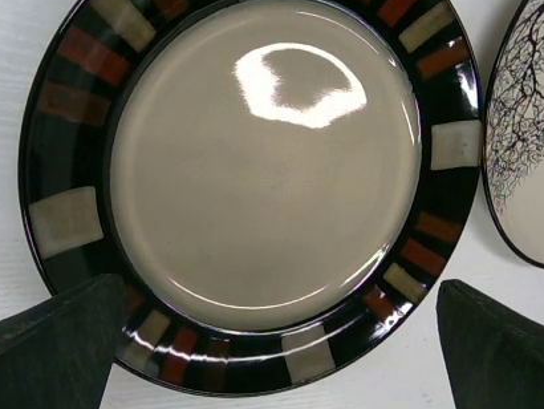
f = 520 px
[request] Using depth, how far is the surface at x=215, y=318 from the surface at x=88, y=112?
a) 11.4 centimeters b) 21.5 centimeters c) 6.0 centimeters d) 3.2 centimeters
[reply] a
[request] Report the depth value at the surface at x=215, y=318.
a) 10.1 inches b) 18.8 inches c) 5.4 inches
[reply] a
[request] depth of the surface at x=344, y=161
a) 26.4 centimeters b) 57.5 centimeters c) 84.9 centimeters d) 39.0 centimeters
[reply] a
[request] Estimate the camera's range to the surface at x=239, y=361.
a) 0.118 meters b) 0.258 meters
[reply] b
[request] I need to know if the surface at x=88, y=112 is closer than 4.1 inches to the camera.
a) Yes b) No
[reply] b
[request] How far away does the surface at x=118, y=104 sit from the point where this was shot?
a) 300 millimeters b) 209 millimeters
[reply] b
